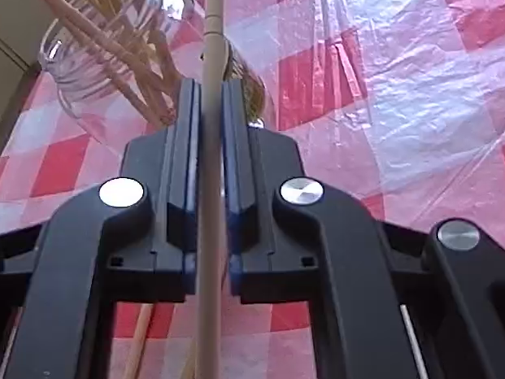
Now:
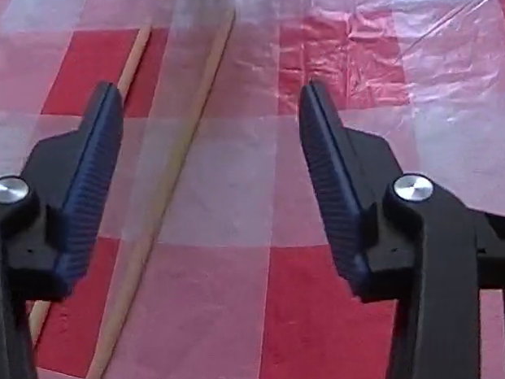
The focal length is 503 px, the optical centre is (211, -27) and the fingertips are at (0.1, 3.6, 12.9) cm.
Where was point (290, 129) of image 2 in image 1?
[280, 349]
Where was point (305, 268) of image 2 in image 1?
out of view
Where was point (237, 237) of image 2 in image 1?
out of view
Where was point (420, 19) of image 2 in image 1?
[412, 198]
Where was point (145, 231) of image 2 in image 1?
out of view
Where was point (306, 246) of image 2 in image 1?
out of view
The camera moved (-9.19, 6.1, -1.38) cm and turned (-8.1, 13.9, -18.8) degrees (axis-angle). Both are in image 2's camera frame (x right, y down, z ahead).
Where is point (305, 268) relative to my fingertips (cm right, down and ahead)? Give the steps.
Match in image 1: out of view, so can't triangulate
Estimated depth: about 14.5 cm
Right of the camera: about 3.1 cm
Down from the camera: about 9.9 cm
Offset = (right, down, depth) - fingertips = (3.1, 9.9, 14.5) - (0.1, 3.6, 12.9) = (3.0, 6.3, 1.6) cm
Between the fingers? no
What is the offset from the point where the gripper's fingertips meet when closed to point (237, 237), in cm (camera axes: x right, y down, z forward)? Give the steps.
Match in image 1: out of view, so can't triangulate
Estimated depth: about 16.0 cm
Right of the camera: about 0.9 cm
Down from the camera: about 9.3 cm
Offset = (right, down, depth) - fingertips = (0.9, 9.3, 16.0) - (0.1, 3.6, 12.9) = (0.8, 5.7, 3.1) cm
Between the fingers? no
